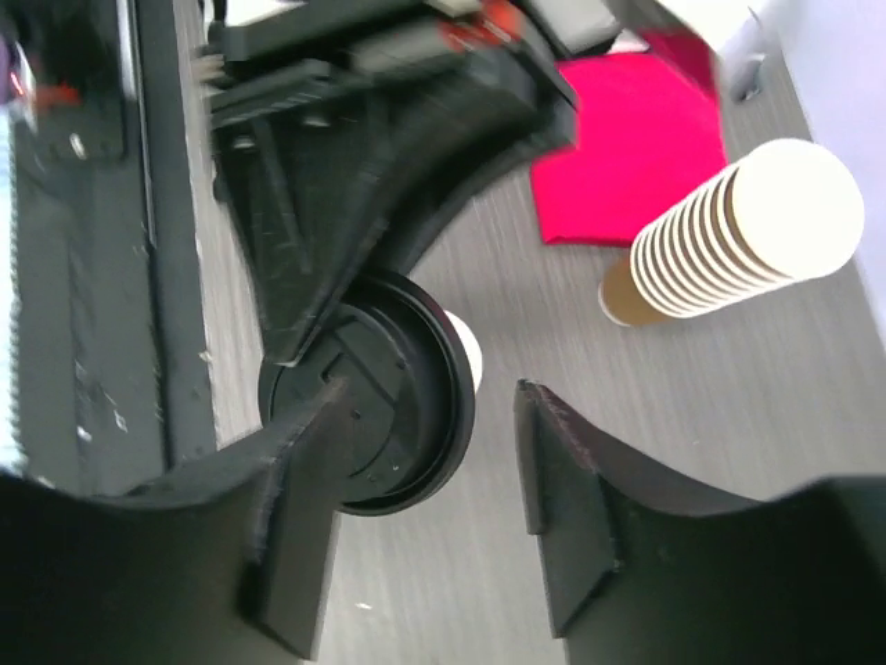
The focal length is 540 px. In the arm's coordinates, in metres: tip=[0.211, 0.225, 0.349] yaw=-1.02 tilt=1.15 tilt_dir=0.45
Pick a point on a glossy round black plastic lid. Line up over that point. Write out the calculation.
Glossy round black plastic lid: at (392, 342)
Going straight down, the gripper lands at: (417, 410)
Gap right in the picture ≈ -0.009 m
Gap up in the picture ≈ 0.022 m
Picture right, in the arm's axes = (cos(yaw), sin(yaw)) = (cos(-1.02), sin(-1.02)) = (0.523, -0.852)
Picture up, in the arm's axes = (-sin(yaw), cos(yaw)) = (0.852, 0.523)
Move = gap right × picture right + gap up × picture up = -0.009 × (0.523, -0.852) + 0.022 × (0.852, 0.523) = (0.014, 0.019) m
Target = tip + move = (0.211, 0.225) + (0.014, 0.019) = (0.225, 0.244) m
Distance to move = √(0.014² + 0.019²) = 0.024 m
Lined up before the move (within 0.02 m)? 0.024 ≥ 0.02, so no
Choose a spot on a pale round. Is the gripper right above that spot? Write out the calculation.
Pale round: at (798, 207)
Going straight down, the gripper lands at: (417, 410)
Gap right in the picture ≈ 0.248 m
Gap up in the picture ≈ 0.142 m
Picture right, in the arm's axes = (cos(yaw), sin(yaw)) = (cos(-1.02), sin(-1.02)) = (0.523, -0.852)
Picture up, in the arm's axes = (-sin(yaw), cos(yaw)) = (0.852, 0.523)
Move = gap right × picture right + gap up × picture up = 0.248 × (0.523, -0.852) + 0.142 × (0.852, 0.523) = (0.251, -0.137) m
Target = tip + move = (0.211, 0.225) + (0.251, -0.137) = (0.462, 0.088) m
Distance to move = √(0.251² + (-0.137)²) = 0.286 m
Lined up (within 0.02 m)? 0.286 ≥ 0.02, so no
